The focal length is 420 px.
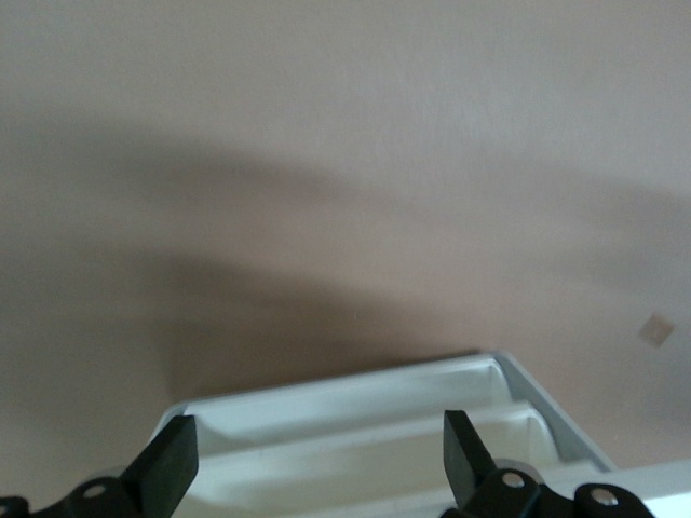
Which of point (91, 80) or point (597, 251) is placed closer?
point (91, 80)

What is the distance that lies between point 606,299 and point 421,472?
22.1 centimetres

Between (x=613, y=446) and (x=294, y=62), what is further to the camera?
(x=613, y=446)

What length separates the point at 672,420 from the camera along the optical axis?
0.40 meters

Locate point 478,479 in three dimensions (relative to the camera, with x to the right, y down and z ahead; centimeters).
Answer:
(3.5, 5.9, 11.3)

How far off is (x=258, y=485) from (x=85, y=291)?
7.32 inches

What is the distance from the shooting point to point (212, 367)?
0.33m

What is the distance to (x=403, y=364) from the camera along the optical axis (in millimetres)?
351

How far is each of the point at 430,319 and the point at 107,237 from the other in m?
0.25

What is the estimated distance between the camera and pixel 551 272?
339 mm

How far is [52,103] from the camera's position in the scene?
0.27 metres

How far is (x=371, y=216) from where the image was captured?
310 millimetres

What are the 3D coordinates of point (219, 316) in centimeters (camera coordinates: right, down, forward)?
(-9.9, 4.1, 32.2)

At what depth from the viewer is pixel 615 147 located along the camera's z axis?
0.31 m

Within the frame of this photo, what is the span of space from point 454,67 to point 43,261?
319mm

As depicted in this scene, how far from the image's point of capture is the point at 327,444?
0.27m

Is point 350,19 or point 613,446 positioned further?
point 613,446
